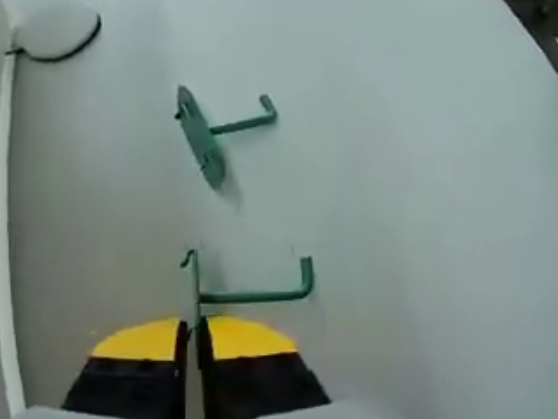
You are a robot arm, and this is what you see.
Range to the green hook near (239, 297) in millimetres? Approximately 140 mm
How far into the scene is the surface at (59, 138), counting from the camera in millimetres? Approximately 152 mm
Compute the depth difference, the white table near (375, 50) minus the surface at (87, 119). Answer in millimetres. Approximately 32 mm
